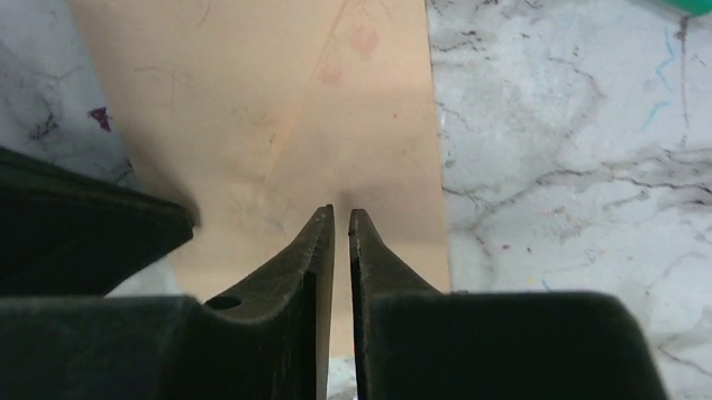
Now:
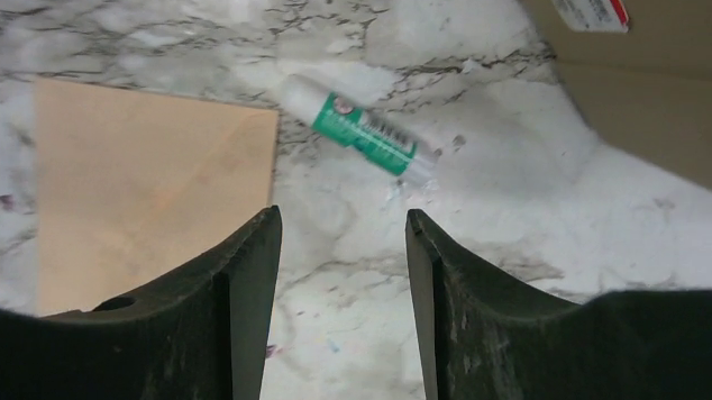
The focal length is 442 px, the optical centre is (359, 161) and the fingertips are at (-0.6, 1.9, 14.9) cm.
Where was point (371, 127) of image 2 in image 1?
out of view
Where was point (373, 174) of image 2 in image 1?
[636, 23]
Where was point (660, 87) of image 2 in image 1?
out of view
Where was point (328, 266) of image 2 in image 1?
[551, 179]
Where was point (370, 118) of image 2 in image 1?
out of view
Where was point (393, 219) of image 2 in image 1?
[663, 98]
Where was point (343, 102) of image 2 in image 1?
out of view
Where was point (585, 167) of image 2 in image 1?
out of view
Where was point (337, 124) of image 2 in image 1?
out of view
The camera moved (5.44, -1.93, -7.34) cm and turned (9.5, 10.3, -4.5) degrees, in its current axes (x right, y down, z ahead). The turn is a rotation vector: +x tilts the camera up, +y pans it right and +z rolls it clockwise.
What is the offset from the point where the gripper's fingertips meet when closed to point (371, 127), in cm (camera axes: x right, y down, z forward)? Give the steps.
Match in image 1: out of view, so can't triangulate
Depth by eye ≈ 20.0 cm
Right of the camera = (x − centre x) × depth ÷ focal length = (371 − 359) × 20.0 ÷ 442 = 0.5 cm
Down from the camera = (y − centre y) × depth ÷ focal length = (127 − 161) × 20.0 ÷ 442 = -1.5 cm
From the fingertips = (right, down, depth) − fingertips = (0.5, -1.5, 20.0) − (-0.6, 1.9, 14.9) = (1.1, -3.4, 5.1) cm
Between the fingers? no
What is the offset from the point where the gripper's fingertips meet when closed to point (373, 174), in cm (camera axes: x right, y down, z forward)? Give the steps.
Match in image 1: (636, 23)
Lens distortion: small
With the camera's turn undone = (636, 23) rotated by (-9.5, -10.3, 4.5) degrees = (535, 125)
Disparity in x = 535 − 373 = 162 px
Pixels from centre = 535 − 359 = 176 px
Depth = (focal length × move right − pixels from centre × move ahead) ÷ disparity = (442 × 5.44 − 176 × (-7.34)) ÷ 162 = (2404.48 − (-1291.84)) ÷ 162 = 3696.32 ÷ 162 = 22.8 cm
Right of the camera = (x − centre x) × depth ÷ focal length = (373 − 359) × 22.8 ÷ 442 = 0.7 cm
Down from the camera = (y − centre y) × depth ÷ focal length = (174 − 161) × 22.8 ÷ 442 = 0.7 cm
From the fingertips = (right, down, depth) − fingertips = (0.7, 0.7, 22.8) − (-0.6, 1.9, 14.9) = (1.3, -1.2, 7.9) cm
Between the fingers? no
